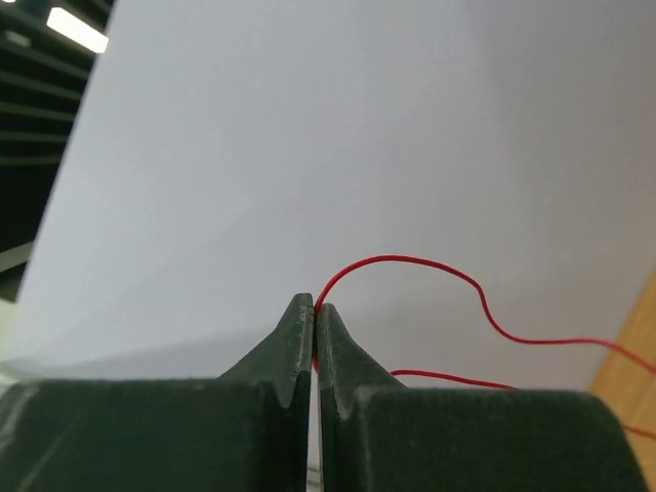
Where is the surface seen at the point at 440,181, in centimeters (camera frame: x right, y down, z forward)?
(17.3, -9.9, 68.6)

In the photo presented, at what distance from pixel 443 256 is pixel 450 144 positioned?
0.176 meters

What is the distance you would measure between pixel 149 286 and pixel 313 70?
0.402 meters

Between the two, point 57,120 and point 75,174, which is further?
point 57,120

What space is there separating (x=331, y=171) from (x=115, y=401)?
64.3 cm

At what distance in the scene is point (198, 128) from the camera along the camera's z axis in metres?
0.627

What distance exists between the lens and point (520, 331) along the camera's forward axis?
0.754m

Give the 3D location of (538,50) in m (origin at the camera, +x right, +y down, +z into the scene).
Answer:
(0.313, -0.290, 0.660)

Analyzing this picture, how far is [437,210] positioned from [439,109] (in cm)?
15.2

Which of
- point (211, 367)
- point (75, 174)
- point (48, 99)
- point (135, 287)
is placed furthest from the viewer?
point (48, 99)

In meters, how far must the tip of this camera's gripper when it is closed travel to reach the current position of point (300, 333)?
0.042

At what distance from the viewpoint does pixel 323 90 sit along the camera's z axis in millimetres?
637

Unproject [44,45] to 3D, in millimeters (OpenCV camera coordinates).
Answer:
(-1475, -1044, 2256)

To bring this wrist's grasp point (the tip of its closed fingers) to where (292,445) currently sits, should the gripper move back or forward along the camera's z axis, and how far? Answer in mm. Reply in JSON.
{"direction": "back", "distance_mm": 99}

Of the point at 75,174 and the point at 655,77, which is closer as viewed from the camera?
the point at 75,174

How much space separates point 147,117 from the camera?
2.018 feet

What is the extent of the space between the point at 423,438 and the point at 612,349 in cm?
89.2

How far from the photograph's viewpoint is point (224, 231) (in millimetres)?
664

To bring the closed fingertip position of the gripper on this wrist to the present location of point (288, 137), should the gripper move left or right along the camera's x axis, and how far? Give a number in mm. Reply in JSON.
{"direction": "left", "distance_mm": 54}

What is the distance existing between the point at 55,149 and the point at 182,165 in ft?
8.335

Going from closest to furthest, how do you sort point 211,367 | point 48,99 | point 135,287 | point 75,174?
point 75,174
point 135,287
point 211,367
point 48,99

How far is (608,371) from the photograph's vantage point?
2.480ft

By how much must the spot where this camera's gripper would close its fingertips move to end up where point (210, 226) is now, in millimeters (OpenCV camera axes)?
(-172, -50, 510)

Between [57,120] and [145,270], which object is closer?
[145,270]

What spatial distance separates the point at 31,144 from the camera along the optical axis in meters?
2.448

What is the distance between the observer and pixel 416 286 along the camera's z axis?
0.717m

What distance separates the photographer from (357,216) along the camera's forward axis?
0.683 metres
